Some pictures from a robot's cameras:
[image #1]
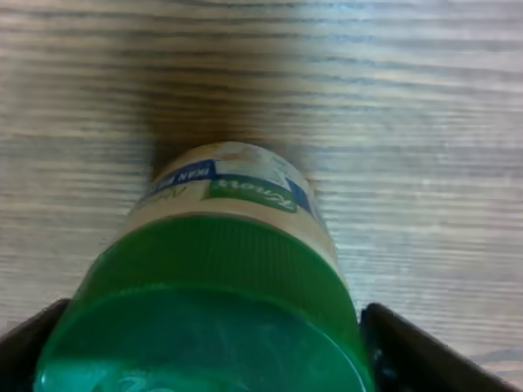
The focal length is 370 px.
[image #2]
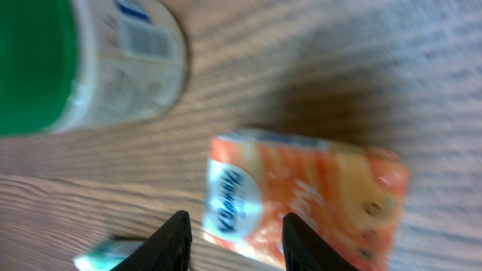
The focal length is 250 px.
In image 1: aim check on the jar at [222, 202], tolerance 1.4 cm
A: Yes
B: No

B: No

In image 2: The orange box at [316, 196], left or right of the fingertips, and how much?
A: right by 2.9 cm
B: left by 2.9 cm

A: right by 2.9 cm

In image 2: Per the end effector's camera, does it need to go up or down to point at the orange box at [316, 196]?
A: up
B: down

A: up

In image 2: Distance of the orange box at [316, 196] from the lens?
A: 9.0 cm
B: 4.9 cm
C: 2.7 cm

A: 9.0 cm

